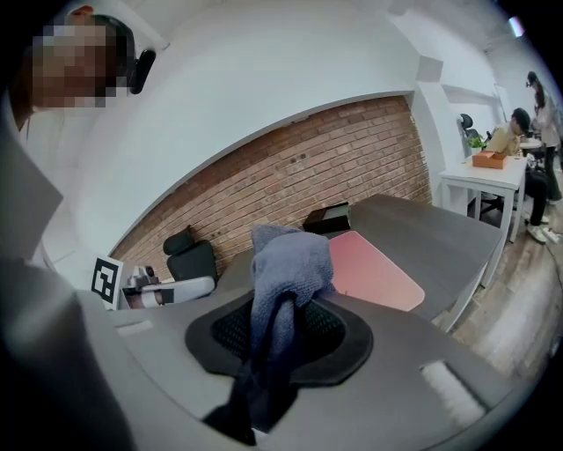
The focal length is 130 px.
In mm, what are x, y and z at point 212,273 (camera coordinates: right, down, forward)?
(-498, 390, 872)

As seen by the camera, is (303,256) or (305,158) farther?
(305,158)

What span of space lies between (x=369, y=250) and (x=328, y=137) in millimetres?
746

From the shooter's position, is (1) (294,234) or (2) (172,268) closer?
(1) (294,234)

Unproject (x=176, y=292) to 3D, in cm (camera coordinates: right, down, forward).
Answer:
(-13.9, 9.6, 13.8)

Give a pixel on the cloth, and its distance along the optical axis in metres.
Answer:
(287, 273), 0.080 metres

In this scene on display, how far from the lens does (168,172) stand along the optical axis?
0.736 metres

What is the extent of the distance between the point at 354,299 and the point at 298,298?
0.036m

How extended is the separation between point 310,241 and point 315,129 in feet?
3.040

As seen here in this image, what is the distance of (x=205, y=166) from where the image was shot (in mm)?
780

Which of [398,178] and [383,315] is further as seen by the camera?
[398,178]

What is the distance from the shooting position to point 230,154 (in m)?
0.827

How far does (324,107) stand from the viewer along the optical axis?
2.108ft

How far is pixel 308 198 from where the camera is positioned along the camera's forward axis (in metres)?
0.894

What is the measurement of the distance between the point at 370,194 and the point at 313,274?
103.8 cm

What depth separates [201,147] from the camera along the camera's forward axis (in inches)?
27.27

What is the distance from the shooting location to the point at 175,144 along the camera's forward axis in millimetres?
684

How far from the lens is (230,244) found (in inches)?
39.80
